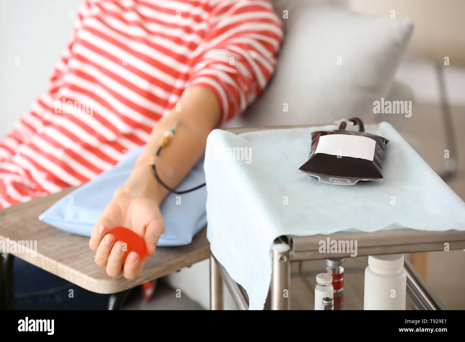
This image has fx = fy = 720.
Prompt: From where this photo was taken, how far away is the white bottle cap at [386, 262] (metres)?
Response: About 0.980 metres from the camera.

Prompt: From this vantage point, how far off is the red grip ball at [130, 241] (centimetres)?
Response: Around 108.3 centimetres.

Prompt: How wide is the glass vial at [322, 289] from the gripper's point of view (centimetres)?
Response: The glass vial at [322, 289]: about 2.7 centimetres.

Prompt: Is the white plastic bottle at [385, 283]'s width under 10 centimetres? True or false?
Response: true

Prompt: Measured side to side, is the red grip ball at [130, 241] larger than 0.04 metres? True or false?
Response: true

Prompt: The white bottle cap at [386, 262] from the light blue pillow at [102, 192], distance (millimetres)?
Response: Close to 554 millimetres.

